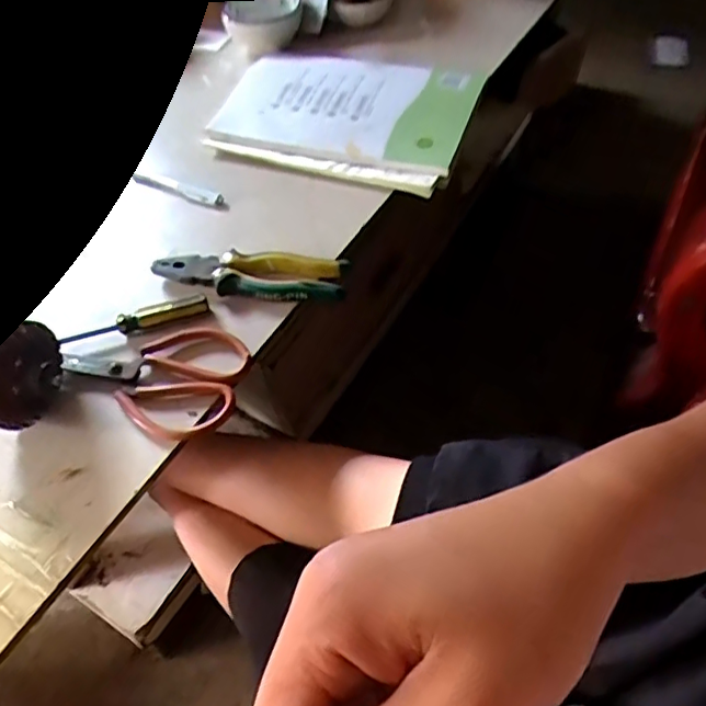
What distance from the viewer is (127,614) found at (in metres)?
0.748

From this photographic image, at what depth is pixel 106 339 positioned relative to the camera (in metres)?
0.579

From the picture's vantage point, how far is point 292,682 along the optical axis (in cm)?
16.2

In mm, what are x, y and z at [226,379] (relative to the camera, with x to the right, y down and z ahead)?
(-108, 23, 530)

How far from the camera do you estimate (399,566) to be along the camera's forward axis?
166 mm

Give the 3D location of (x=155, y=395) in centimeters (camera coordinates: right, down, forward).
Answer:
(-17.0, 3.6, 53.3)

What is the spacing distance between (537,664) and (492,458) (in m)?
0.333

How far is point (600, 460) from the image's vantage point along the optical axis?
197 millimetres

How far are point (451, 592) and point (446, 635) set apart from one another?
0.010 metres

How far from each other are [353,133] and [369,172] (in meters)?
0.076

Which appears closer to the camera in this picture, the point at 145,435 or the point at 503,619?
the point at 503,619

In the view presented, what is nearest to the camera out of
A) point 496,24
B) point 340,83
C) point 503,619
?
point 503,619

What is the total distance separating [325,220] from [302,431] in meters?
0.332

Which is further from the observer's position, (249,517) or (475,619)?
(249,517)

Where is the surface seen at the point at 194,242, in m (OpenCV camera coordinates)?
(-0.176, -0.122, 0.689)

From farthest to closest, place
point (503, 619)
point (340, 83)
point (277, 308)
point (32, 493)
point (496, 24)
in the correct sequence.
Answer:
point (496, 24) → point (340, 83) → point (277, 308) → point (32, 493) → point (503, 619)

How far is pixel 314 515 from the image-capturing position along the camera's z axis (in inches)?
22.03

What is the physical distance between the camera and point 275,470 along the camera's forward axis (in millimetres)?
585

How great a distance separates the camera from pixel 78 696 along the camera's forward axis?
2.637 feet

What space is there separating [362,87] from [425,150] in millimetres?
148

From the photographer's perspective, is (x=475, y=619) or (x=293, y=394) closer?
(x=475, y=619)

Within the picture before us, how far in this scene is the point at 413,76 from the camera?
31.99 inches

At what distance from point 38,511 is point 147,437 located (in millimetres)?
96
